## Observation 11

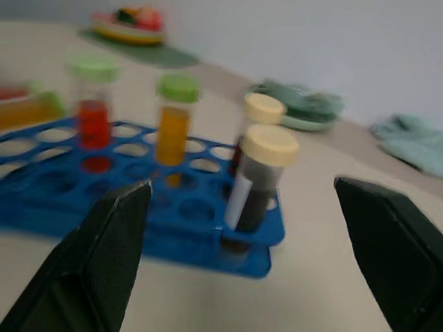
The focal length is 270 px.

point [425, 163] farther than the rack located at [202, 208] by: 25.1 cm
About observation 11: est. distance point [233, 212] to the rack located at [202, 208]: 3.6 cm
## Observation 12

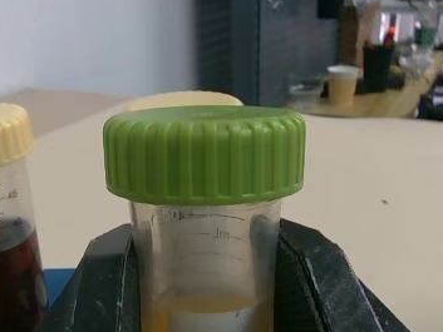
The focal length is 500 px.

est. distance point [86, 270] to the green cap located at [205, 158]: 2.7 cm
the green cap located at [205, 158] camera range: 7.1 cm
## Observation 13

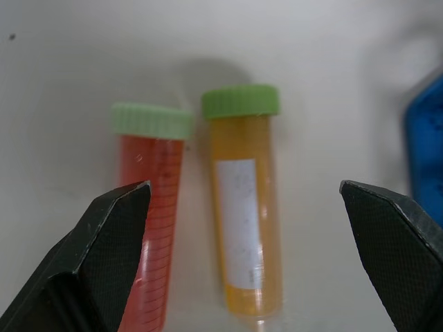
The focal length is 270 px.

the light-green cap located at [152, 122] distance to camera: 11.4 cm
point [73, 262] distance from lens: 5.7 cm
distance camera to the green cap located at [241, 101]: 11.5 cm
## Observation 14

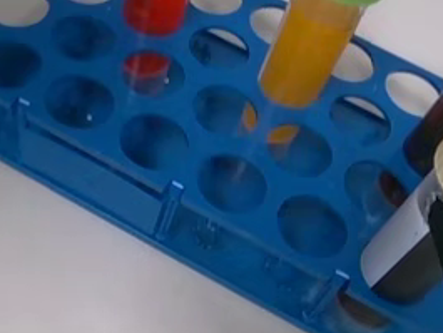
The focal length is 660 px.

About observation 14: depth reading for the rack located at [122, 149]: 25.8 cm
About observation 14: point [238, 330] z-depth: 27.6 cm
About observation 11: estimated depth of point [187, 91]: 20.8 cm
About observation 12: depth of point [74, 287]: 7.4 cm
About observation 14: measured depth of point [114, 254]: 28.0 cm
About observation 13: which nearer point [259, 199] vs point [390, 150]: point [259, 199]
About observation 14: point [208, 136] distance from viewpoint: 27.0 cm
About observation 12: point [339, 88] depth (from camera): 119.4 cm
